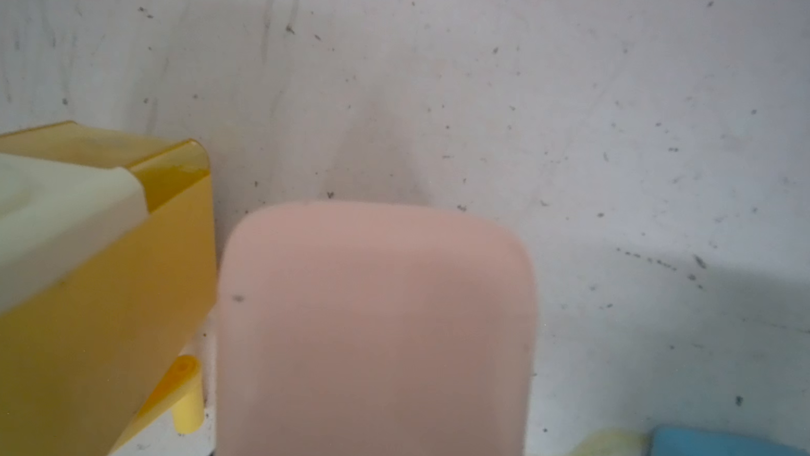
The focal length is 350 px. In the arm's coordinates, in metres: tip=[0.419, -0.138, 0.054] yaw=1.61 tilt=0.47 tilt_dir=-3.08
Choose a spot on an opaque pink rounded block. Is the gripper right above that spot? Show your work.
Opaque pink rounded block: at (373, 358)
Spot straight below the gripper: (364, 372)
Gap right in the image ~ 0.002 m
Gap up in the image ~ 0.033 m
Image right, in the arm's axes = (cos(yaw), sin(yaw)) = (cos(1.61), sin(1.61)) = (-0.039, 0.999)
Image up, in the arm's axes = (-sin(yaw), cos(yaw)) = (-0.999, -0.039)
Move = gap right * image right + gap up * image up = 0.002 * (-0.039, 0.999) + 0.033 * (-0.999, -0.039) = (-0.033, 0.001) m
Target = tip + move = (0.419, -0.138) + (-0.033, 0.001) = (0.386, -0.137) m
Distance to move = sqrt((-0.033)**2 + 0.001**2) = 0.033 m
Lined up (within 0.02 m)? 0.033 >= 0.02, so no
